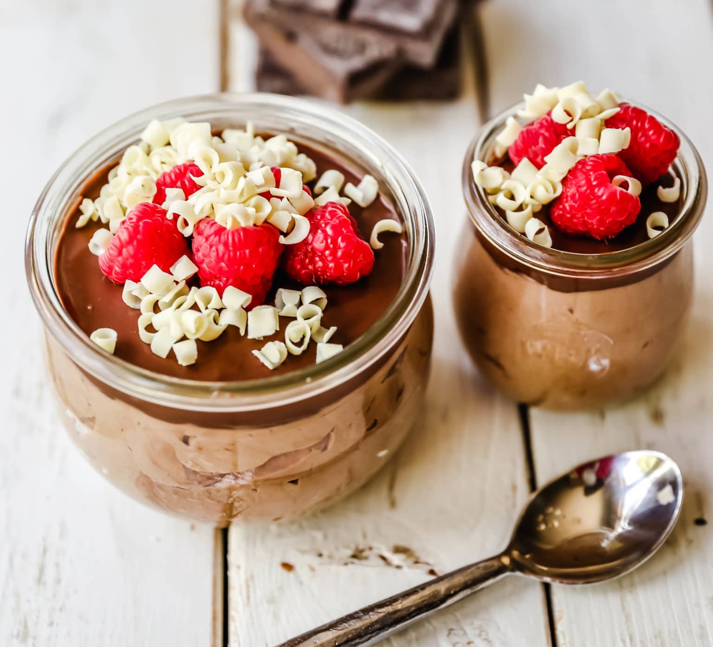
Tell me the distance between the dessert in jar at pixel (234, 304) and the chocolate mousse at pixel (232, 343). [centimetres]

around 1.0 centimetres

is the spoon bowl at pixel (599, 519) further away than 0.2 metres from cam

yes

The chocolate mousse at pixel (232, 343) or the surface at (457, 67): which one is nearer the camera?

the chocolate mousse at pixel (232, 343)

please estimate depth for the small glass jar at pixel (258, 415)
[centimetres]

around 30.4 centimetres

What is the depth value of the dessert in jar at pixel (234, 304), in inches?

around 12.1 inches

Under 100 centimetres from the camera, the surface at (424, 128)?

yes

